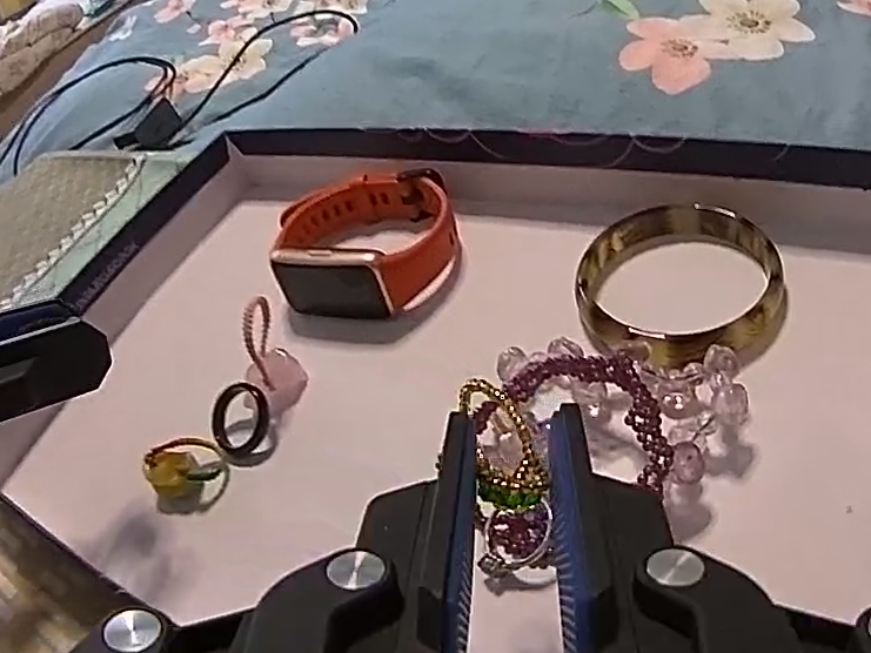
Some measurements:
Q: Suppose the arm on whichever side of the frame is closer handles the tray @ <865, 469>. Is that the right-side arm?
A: yes
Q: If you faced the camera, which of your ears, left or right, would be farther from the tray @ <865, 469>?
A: right
